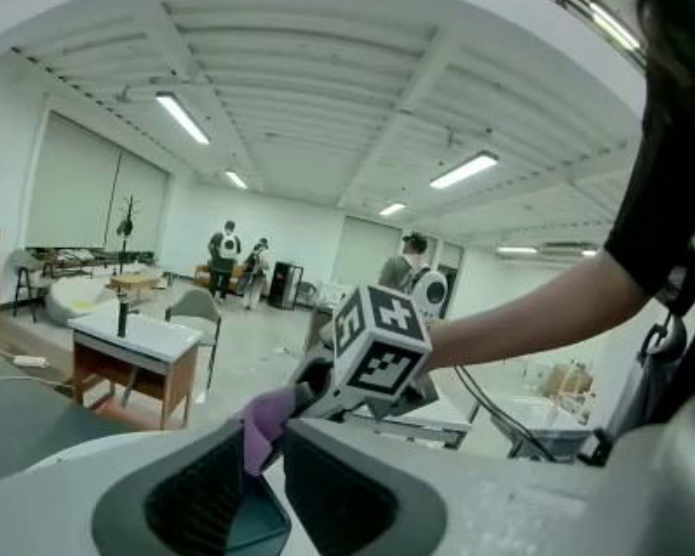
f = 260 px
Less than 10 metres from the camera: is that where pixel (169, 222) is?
Yes.

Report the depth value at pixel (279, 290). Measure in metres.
~5.157 metres.

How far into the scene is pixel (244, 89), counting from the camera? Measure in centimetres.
~230.4 centimetres.

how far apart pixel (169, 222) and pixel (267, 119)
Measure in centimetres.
~277.6 centimetres.

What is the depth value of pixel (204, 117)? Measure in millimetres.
~2771 millimetres.

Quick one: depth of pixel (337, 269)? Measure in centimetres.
~526.6 centimetres.

